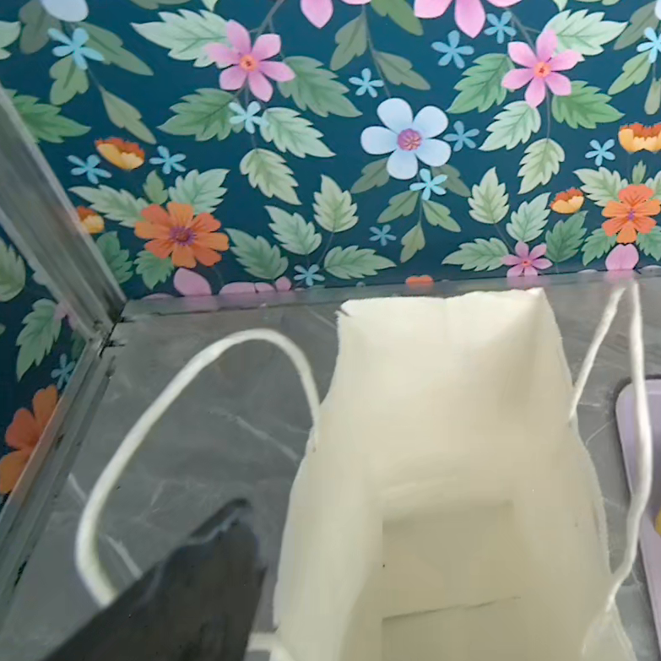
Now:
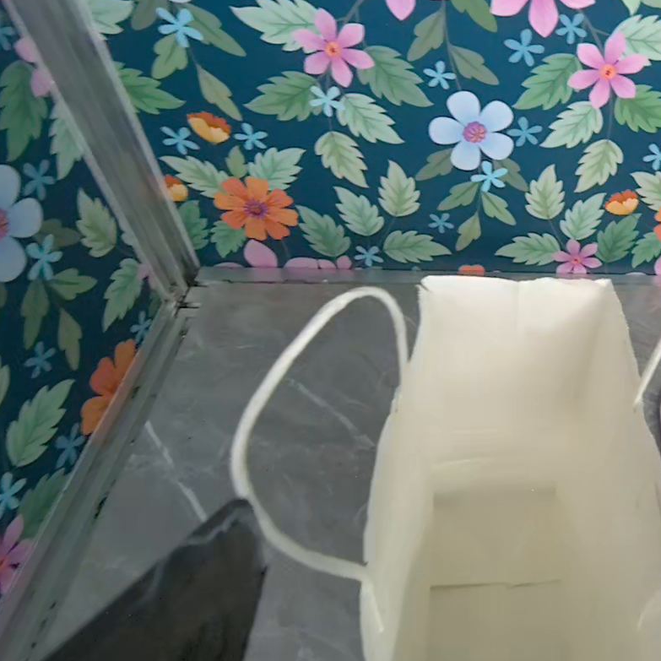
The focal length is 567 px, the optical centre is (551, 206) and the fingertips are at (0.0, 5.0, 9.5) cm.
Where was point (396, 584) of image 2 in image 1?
[327, 632]
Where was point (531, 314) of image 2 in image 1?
[462, 330]
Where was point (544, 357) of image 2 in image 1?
[480, 373]
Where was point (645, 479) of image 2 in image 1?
[581, 494]
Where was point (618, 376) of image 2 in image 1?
[554, 388]
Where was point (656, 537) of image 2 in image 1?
[594, 555]
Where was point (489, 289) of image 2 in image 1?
[414, 308]
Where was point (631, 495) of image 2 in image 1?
[571, 511]
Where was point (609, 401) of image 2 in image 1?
[548, 413]
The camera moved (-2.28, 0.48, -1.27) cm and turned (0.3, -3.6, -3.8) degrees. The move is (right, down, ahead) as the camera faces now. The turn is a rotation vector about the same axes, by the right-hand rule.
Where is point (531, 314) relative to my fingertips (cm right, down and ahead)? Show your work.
In image 1: (462, 330)
Lens distortion: small
Without the rotation = (462, 330) rotated by (-0.3, 3.6, 3.8) degrees = (490, 327)
Shift in x = 490 - 531 = -41 px
Pixels from centre = 490 - 551 = -61 px
Depth = (focal length × move right - pixels from centre × move ahead) / shift = (567 × (-2.28) - (-61) × (-1.27)) / (-41) = (-1292.76 - 77.47) / (-41) = -1370.23 / (-41) = 33.4 cm
Right of the camera ≈ -1.2 cm
Down from the camera ≈ 6.0 cm
From the fingertips = (right, down, depth) - fingertips = (-1.2, 6.0, 33.4) - (0.0, 5.0, 9.5) = (-1.2, 1.0, 23.9) cm
If I closed now, would that point be between the fingertips? no
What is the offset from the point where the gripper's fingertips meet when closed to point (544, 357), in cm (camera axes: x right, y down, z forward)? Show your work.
In image 1: (480, 373)
Lens distortion: small
Without the rotation = (480, 373) rotated by (-0.3, 3.6, 3.8) degrees = (505, 371)
Shift in x = 505 - 544 = -39 px
Pixels from centre = 505 - 551 = -46 px
Depth = (focal length × move right - pixels from centre × move ahead) / shift = (567 × (-2.28) - (-46) × (-1.27)) / (-39) = (-1292.76 - 58.42) / (-39) = -1351.18 / (-39) = 34.6 cm
Right of the camera ≈ -0.5 cm
Down from the camera ≈ 8.6 cm
From the fingertips = (right, down, depth) - fingertips = (-0.5, 8.6, 34.6) - (0.0, 5.0, 9.5) = (-0.5, 3.6, 25.1) cm
If I closed now, would that point be between the fingertips? no
